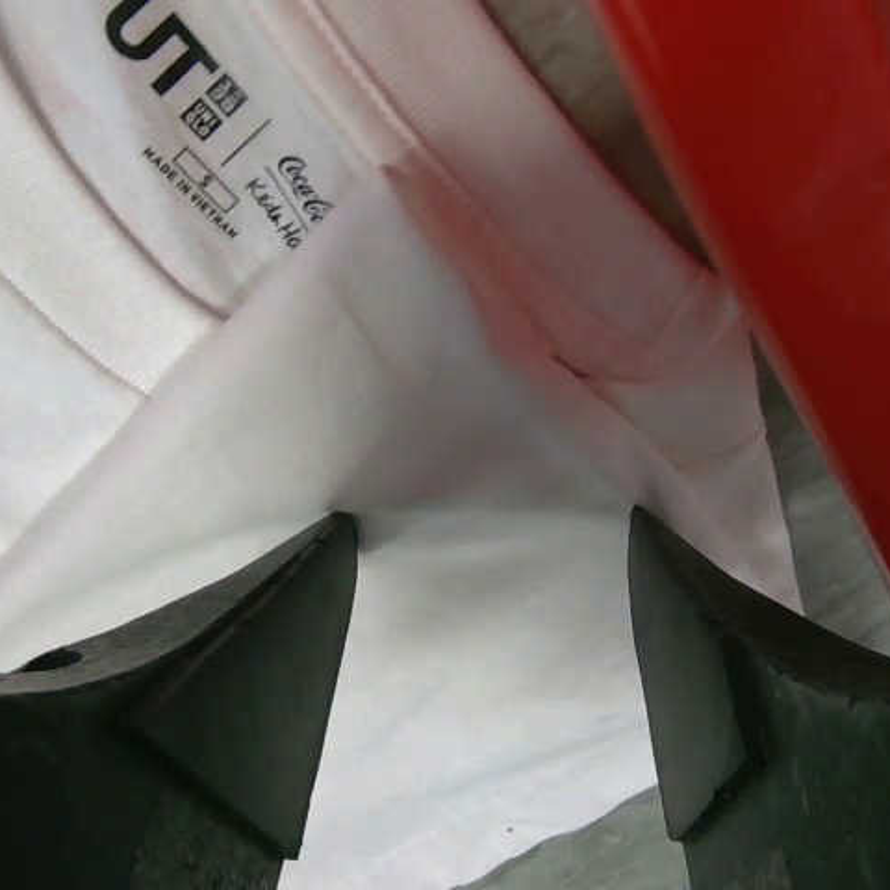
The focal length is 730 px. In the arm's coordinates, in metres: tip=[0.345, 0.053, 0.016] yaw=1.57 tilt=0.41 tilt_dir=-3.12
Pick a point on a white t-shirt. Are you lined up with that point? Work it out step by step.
White t-shirt: pixel (264, 264)
Going straight down, the gripper lands at: (490, 526)
Offset right in the picture ≈ -0.039 m
Offset up in the picture ≈ 0.054 m
Picture right, in the arm's axes = (cos(yaw), sin(yaw)) = (cos(1.57), sin(1.57)) = (0.001, 1.000)
Picture up, in the arm's axes = (-sin(yaw), cos(yaw)) = (-1.000, 0.001)
Move = offset right · picture right + offset up · picture up = -0.039 · (0.001, 1.000) + 0.054 · (-1.000, 0.001) = (-0.054, -0.039) m
Target = tip + move = (0.345, 0.053) + (-0.054, -0.039) = (0.291, 0.014) m
Length of the move = √((-0.054)² + (-0.039)²) = 0.067 m
Lined up (within 0.02 m)? 0.067 ≥ 0.02, so no
